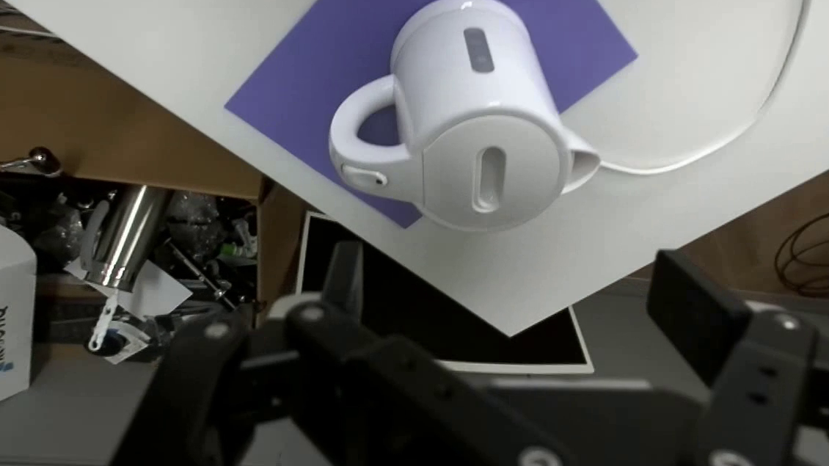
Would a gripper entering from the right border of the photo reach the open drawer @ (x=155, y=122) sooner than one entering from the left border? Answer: No
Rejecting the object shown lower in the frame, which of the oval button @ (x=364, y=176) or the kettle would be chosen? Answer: The kettle
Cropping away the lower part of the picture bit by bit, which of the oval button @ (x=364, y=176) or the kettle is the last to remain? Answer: The kettle
